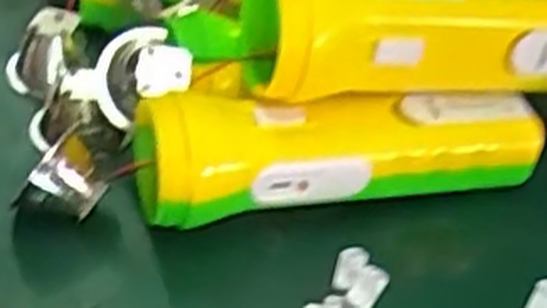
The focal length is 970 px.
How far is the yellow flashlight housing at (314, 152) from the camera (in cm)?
39.3
